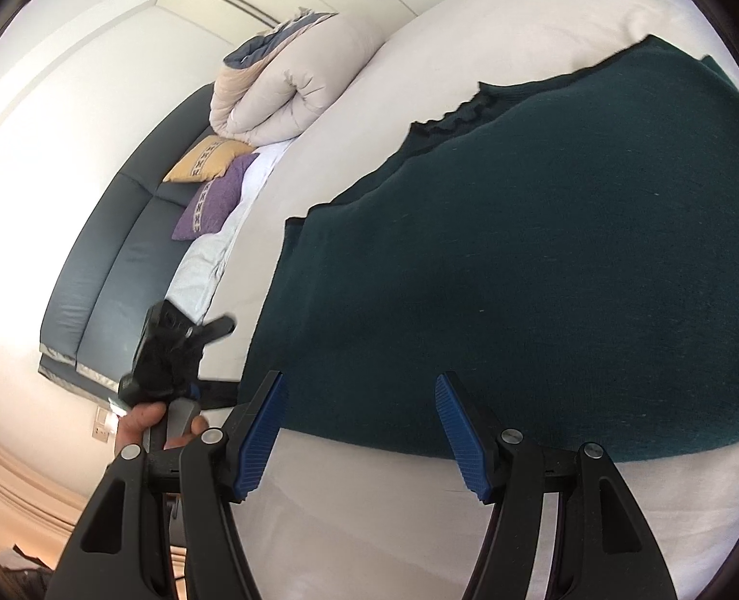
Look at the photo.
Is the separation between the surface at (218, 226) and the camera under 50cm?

no

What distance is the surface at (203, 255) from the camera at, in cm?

105.6cm

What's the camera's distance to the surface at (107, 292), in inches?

48.0in

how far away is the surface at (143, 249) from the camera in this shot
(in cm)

132.9cm

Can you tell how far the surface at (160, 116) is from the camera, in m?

1.560m

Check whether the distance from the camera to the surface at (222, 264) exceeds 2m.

no

